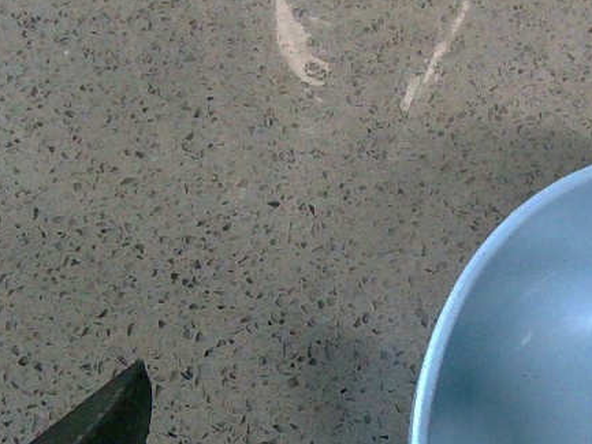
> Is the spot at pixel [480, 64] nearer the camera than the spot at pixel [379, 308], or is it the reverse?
the spot at pixel [379, 308]
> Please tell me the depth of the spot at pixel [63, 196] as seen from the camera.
16.8cm
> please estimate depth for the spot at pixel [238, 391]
14.7cm
